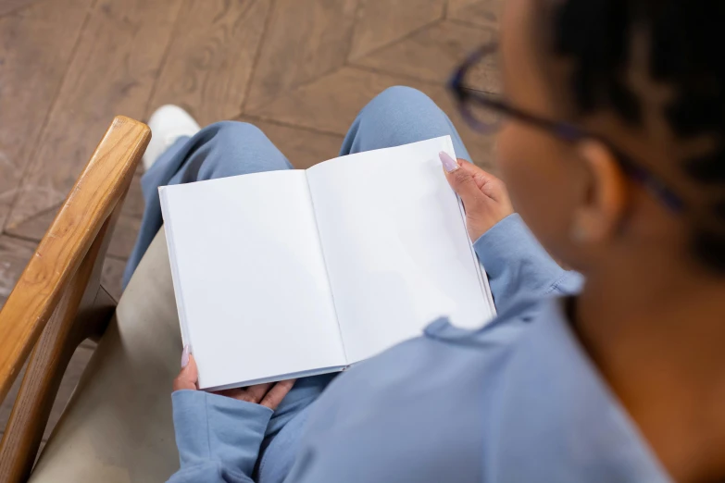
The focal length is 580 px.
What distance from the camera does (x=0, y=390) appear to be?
18.2 inches

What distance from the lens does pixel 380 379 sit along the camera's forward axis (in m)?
0.46

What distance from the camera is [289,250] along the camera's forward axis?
0.68 m

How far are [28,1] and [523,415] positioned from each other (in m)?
1.36

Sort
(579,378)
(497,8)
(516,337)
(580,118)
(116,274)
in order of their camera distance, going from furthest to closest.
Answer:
(497,8), (116,274), (516,337), (579,378), (580,118)

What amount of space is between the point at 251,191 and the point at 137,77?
67 cm

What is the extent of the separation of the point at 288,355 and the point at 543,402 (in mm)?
366

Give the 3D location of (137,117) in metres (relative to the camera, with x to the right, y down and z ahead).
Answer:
(-0.46, -0.25, 1.19)

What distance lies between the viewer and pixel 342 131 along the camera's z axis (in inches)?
47.8

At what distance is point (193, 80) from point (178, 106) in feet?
0.24

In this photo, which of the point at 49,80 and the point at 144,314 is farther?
the point at 49,80

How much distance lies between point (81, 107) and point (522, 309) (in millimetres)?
1030

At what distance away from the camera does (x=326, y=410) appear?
1.58 ft

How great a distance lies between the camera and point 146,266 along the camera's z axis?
2.45ft

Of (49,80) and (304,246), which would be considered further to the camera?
(49,80)

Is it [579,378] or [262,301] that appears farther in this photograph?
[262,301]

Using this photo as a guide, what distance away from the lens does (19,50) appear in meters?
1.21

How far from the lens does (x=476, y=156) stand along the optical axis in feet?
4.05

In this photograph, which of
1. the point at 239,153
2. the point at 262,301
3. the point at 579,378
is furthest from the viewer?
the point at 239,153

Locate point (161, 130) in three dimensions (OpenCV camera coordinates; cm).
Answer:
(-37, -20, 106)

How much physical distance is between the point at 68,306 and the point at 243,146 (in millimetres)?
323

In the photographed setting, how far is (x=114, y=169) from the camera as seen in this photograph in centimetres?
56

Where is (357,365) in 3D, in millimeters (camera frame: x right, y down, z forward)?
(-4, 108, 506)
